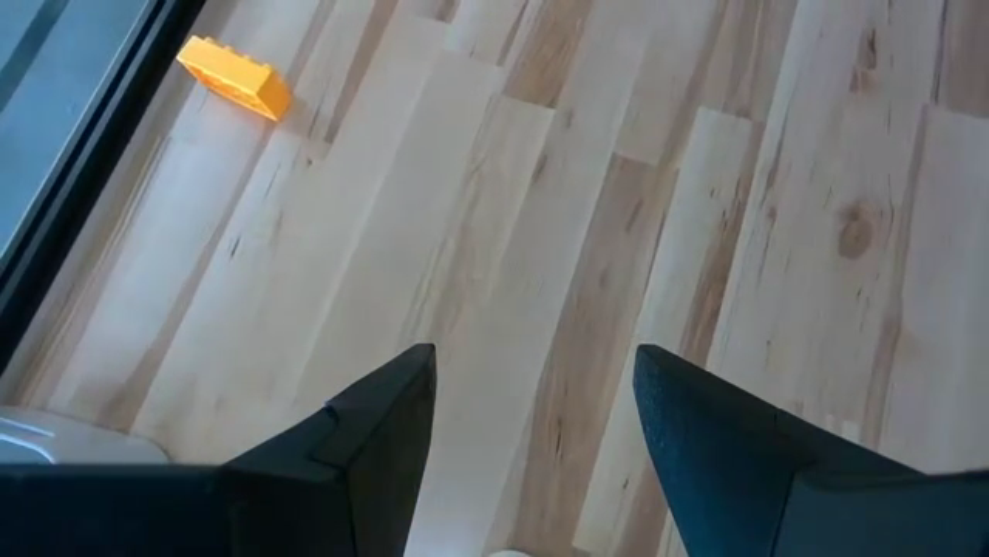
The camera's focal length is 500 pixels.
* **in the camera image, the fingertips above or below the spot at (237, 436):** above
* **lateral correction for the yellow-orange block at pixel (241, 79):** left
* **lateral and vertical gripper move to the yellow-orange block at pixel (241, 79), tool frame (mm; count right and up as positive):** -174, 69
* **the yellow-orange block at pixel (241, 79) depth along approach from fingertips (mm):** 244
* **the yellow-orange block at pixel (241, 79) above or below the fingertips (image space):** above
